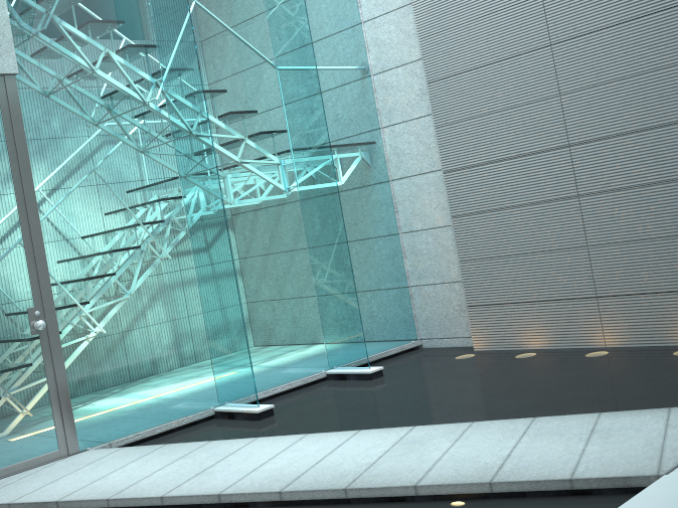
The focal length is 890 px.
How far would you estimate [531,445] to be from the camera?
343 cm

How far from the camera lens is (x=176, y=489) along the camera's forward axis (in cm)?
367

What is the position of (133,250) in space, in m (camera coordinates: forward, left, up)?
(5.10, 1.18, 0.02)

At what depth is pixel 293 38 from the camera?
5.85 meters

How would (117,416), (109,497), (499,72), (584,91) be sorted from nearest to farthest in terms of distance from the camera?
(109,497) → (117,416) → (584,91) → (499,72)

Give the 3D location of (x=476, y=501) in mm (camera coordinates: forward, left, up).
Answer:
(3088, -466, -841)

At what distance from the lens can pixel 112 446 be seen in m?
4.87

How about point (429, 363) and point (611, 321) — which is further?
point (429, 363)

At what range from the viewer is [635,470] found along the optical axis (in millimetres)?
2943

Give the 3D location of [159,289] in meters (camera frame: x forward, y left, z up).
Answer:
(5.20, 1.05, -0.20)

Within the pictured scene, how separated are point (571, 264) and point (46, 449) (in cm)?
322

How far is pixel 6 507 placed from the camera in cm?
393

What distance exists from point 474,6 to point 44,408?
3.58 m

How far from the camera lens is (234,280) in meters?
5.13

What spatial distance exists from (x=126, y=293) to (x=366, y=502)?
2300 millimetres

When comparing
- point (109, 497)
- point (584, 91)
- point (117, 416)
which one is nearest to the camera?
point (109, 497)

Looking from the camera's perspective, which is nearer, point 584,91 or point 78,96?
point 78,96

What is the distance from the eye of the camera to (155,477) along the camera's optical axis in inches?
155

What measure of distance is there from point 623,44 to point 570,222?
1.10 m

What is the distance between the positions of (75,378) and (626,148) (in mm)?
3347

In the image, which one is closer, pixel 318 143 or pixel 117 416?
pixel 117 416

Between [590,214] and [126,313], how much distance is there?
9.19 feet

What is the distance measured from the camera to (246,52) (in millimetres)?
5842
